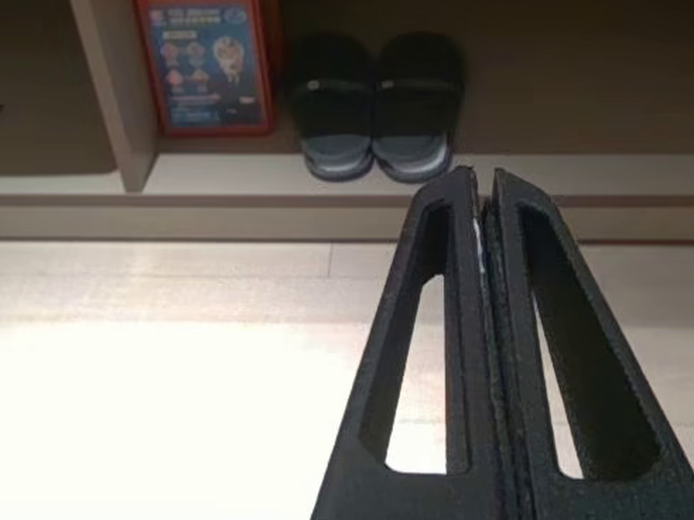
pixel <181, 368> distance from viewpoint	39 inches.
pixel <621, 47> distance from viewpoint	48 inches.
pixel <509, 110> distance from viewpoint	45 inches.
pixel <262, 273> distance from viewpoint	42 inches.
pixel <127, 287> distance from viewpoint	42 inches.
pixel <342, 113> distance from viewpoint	43 inches.
